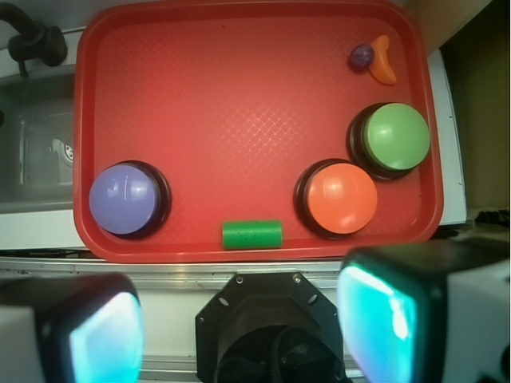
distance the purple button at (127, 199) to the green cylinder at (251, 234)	13 centimetres
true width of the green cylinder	3 centimetres
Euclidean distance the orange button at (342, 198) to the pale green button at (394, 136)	9 centimetres
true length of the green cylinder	6 centimetres
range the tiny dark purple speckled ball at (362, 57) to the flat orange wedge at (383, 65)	3 centimetres
